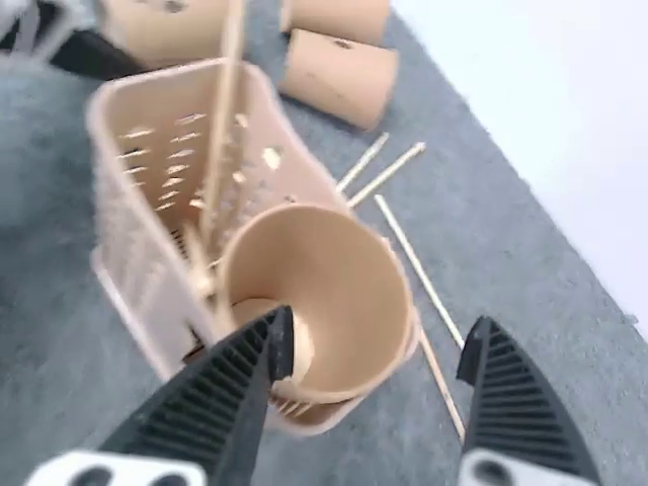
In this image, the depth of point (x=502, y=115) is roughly 51.5 centimetres.
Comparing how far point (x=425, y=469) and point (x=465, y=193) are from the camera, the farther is point (x=465, y=193).
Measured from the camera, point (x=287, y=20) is 43.6 centimetres away.
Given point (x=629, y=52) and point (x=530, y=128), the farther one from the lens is point (x=530, y=128).
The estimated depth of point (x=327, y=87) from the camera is 40.0 centimetres.
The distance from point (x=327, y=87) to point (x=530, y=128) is 24.2 centimetres.
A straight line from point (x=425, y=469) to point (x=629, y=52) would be 39.5 centimetres long.
